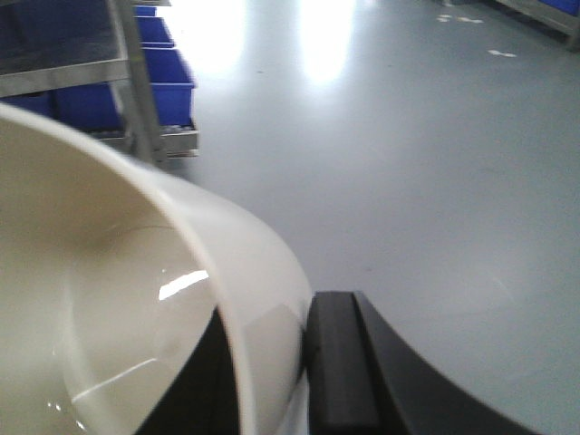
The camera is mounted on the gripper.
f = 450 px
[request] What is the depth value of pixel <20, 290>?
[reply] I'd say 158 millimetres.
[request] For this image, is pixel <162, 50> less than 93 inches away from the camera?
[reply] yes
